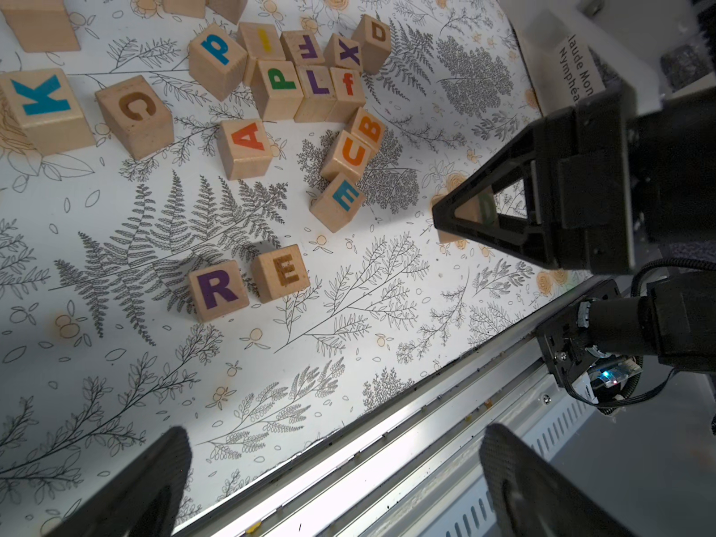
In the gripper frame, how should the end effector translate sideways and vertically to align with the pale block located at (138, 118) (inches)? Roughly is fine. The gripper should go 5 in to the left and 3 in up.
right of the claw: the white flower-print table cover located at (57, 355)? No.
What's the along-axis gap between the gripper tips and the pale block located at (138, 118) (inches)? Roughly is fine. Around 5 in to go.
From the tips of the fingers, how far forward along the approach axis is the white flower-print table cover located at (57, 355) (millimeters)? 68 mm along the approach axis.
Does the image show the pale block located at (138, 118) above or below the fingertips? In the image, the pale block located at (138, 118) is above the fingertips.
